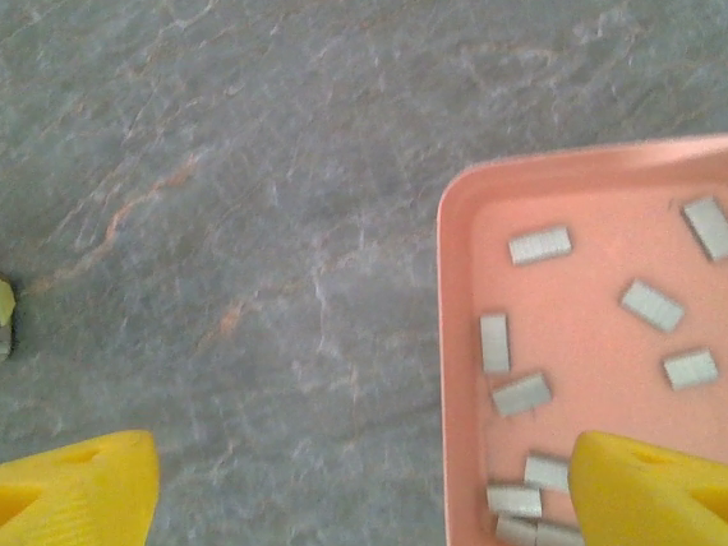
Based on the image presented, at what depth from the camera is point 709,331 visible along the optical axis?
0.209m

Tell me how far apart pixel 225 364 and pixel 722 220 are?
10.23 inches

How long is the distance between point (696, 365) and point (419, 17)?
216 millimetres

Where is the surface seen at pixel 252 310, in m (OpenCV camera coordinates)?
(-0.065, 0.022, 0.292)

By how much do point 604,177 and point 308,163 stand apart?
15.4 centimetres

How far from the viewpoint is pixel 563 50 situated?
0.785 ft

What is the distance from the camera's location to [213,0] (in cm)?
31.6

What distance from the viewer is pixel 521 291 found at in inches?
9.35

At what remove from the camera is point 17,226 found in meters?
0.368

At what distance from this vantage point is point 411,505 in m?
0.252

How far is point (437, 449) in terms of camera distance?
0.249 metres

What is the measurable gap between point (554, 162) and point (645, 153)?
1.27 inches

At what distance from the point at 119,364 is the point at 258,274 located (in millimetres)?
119

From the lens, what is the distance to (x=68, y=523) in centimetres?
6.7

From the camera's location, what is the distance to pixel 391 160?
26.7cm

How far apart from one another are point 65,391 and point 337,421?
0.668 ft

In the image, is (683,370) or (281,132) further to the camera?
(281,132)

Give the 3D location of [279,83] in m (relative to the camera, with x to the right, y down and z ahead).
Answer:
(-0.051, -0.113, 0.295)

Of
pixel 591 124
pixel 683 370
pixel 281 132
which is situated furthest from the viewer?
pixel 281 132

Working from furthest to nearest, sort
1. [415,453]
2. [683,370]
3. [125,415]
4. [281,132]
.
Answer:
[125,415] → [281,132] → [415,453] → [683,370]

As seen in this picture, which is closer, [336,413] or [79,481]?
[79,481]

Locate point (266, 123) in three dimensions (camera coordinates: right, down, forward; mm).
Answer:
(-58, -90, 296)
